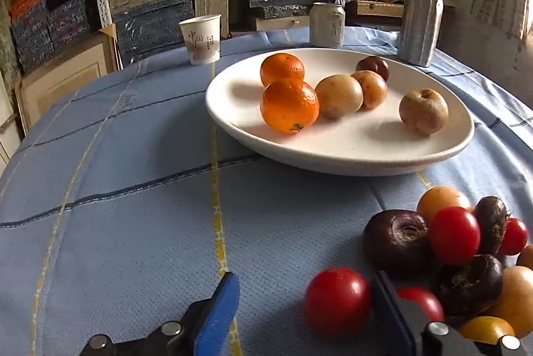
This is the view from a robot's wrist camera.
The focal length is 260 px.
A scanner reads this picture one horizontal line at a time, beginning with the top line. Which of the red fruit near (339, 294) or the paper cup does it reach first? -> The paper cup
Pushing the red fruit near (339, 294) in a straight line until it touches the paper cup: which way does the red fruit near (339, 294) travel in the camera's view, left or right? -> Left
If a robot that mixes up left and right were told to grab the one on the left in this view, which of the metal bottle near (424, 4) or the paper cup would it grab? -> The metal bottle
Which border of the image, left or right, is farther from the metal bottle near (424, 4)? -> Left
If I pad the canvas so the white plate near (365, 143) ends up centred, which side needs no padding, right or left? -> Left
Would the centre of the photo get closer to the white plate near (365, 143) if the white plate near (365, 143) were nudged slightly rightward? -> No
